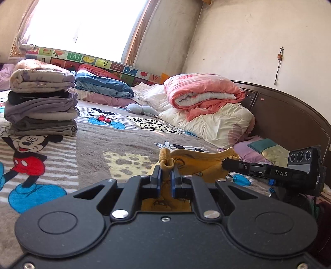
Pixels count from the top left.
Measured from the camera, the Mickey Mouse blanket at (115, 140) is 1.7 feet away.
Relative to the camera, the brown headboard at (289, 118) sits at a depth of 2.9 feet.
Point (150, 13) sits 5.0 feet from the camera.
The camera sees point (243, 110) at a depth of 3.3 feet.
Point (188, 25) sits 6.2 feet from the camera.
